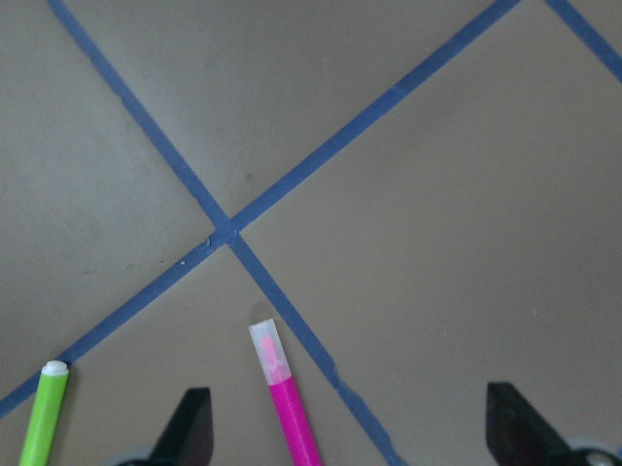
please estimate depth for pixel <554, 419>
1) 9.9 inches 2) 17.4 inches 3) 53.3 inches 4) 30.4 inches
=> 1)
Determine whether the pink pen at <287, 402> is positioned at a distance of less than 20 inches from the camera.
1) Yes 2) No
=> 1)
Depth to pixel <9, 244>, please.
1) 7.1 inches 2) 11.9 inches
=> 2)
